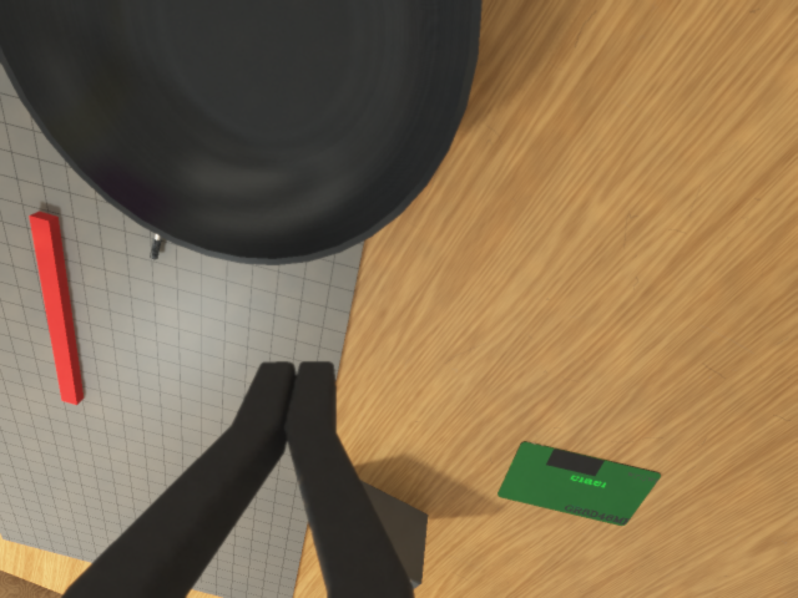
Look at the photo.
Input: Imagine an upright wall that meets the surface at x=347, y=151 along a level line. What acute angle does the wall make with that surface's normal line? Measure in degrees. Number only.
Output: 32
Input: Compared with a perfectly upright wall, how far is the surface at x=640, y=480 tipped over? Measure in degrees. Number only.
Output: 90
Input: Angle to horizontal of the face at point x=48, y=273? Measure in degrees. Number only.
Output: 0
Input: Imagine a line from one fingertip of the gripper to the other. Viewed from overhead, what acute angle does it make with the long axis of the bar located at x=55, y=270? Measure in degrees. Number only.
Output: 75
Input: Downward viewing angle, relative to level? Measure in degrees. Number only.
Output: 59
